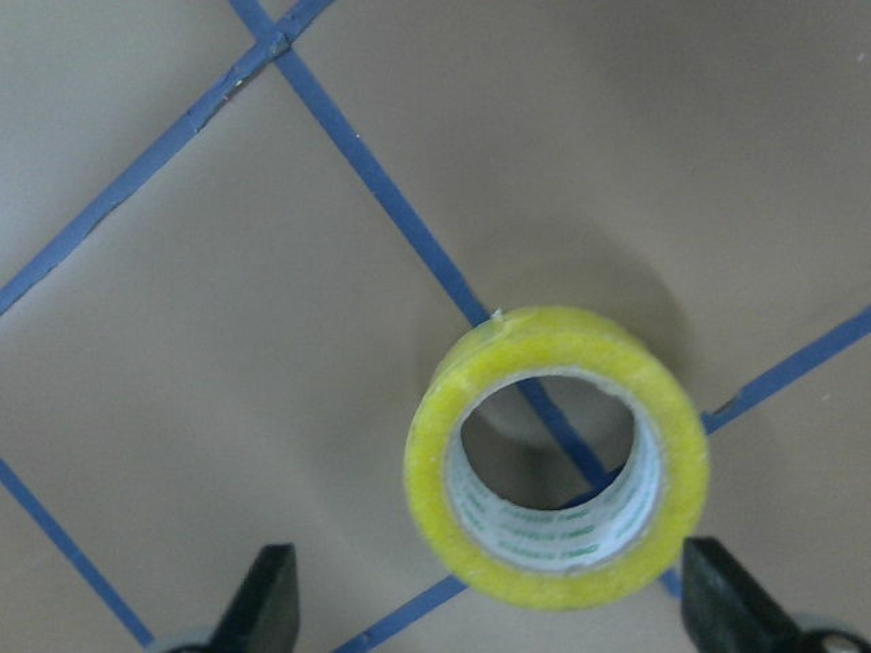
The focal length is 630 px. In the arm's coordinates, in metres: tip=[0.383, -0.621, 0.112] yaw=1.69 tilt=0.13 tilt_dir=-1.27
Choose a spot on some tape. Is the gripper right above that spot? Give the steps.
Tape: pixel (588, 554)
Going straight down, the gripper lands at: (501, 417)
Gap right in the image: about 0.035 m
Gap up in the image: about -0.044 m
Image right, in the arm's axes = (cos(yaw), sin(yaw)) = (cos(1.69), sin(1.69)) = (-0.119, 0.993)
Image up, in the arm's axes = (-sin(yaw), cos(yaw)) = (-0.993, -0.119)
Move = gap right * image right + gap up * image up = 0.035 * (-0.119, 0.993) + (-0.044) * (-0.993, -0.119) = (0.040, 0.040) m
New position = tip + move = (0.383, -0.621) + (0.040, 0.040) = (0.423, -0.581) m
Length of the move = sqrt(0.040^2 + 0.040^2) = 0.057 m
Lined up (within 0.02 m)? 0.057 >= 0.02, so no
